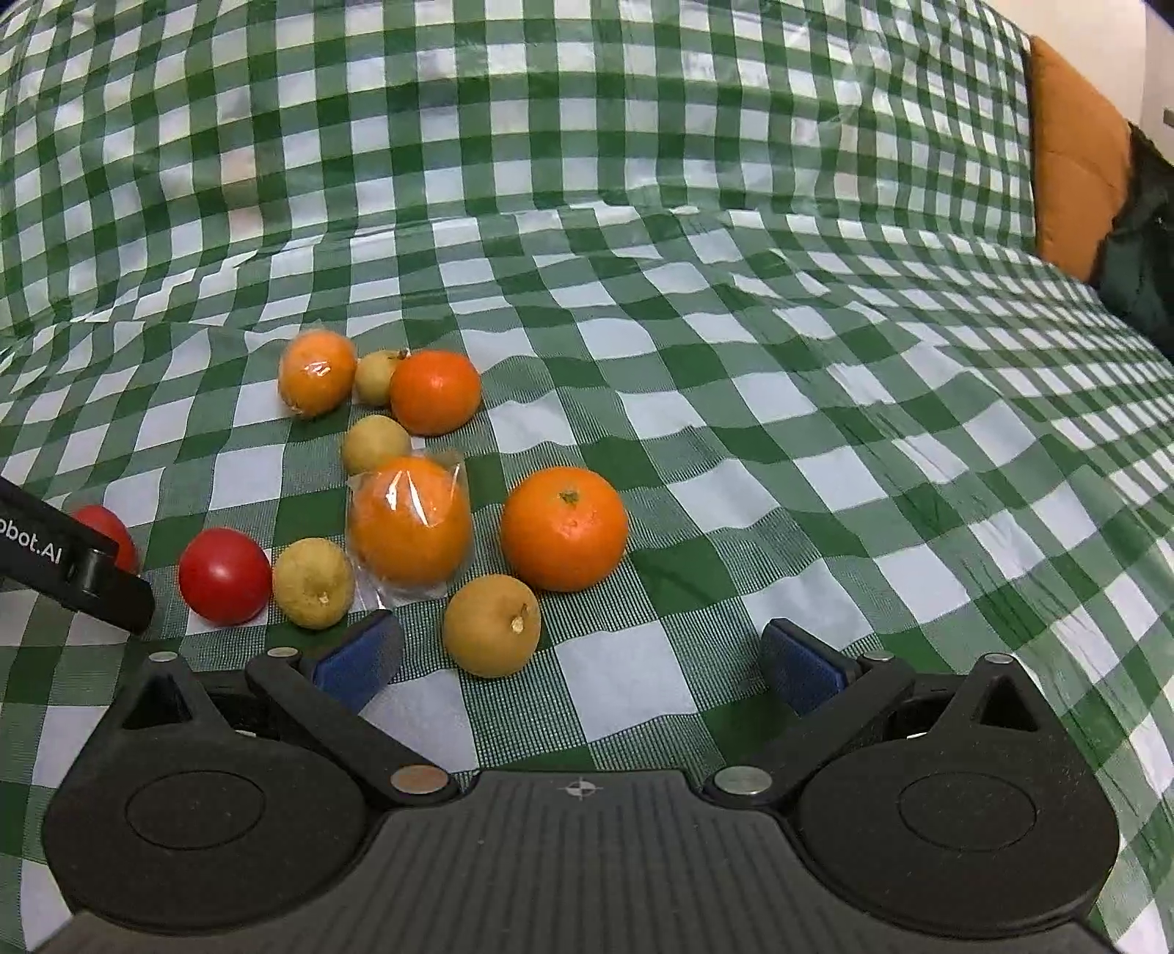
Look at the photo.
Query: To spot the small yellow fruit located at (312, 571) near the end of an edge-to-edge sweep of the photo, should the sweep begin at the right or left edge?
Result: right
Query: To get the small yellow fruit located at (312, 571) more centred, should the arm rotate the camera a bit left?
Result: yes
